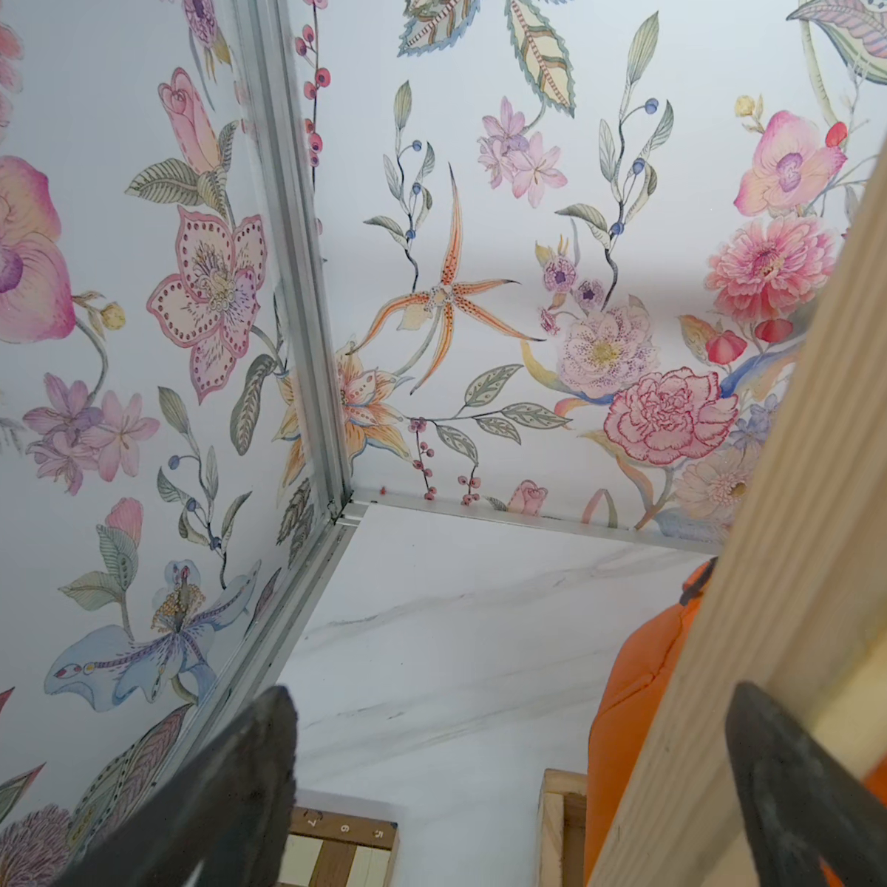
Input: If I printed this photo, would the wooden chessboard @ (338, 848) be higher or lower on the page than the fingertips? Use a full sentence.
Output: In the photo, the wooden chessboard @ (338, 848) appears lower than the fingertips.
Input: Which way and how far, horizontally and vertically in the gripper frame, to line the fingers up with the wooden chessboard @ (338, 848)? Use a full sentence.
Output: It's 126 millimetres to the left and 319 millimetres down in the gripper's frame.
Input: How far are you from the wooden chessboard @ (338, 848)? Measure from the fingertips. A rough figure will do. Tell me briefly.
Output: 367 millimetres away.
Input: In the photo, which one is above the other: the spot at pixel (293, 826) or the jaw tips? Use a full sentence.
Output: In the photo, the jaw tips are above the spot at pixel (293, 826).
